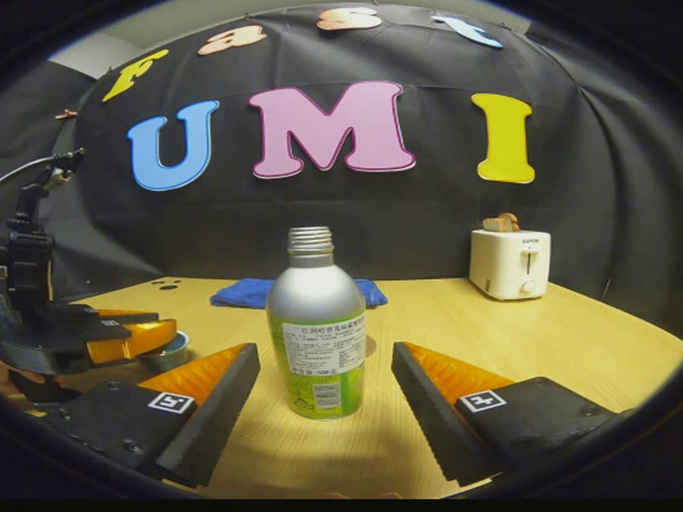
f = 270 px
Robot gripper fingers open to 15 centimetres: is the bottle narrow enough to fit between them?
yes
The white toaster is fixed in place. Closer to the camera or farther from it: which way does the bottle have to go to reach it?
farther
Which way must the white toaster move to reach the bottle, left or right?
left
